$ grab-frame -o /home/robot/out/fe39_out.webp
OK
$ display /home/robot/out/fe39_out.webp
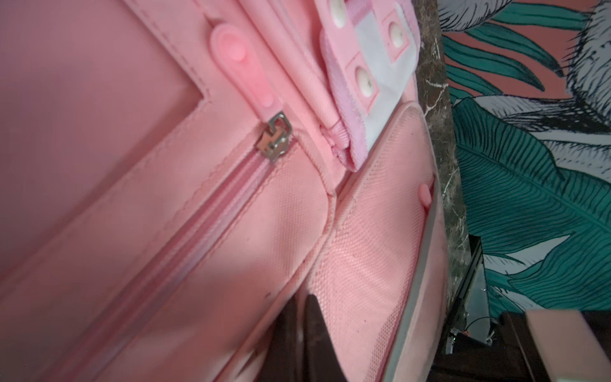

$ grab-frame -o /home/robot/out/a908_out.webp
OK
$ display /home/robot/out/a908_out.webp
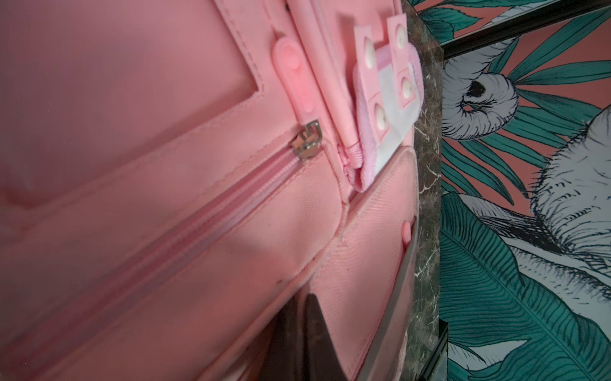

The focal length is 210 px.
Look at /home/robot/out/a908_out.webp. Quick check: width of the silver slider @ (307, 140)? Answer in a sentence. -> From the image, the width of the silver slider @ (307, 140) is estimated at 1.1 centimeters.
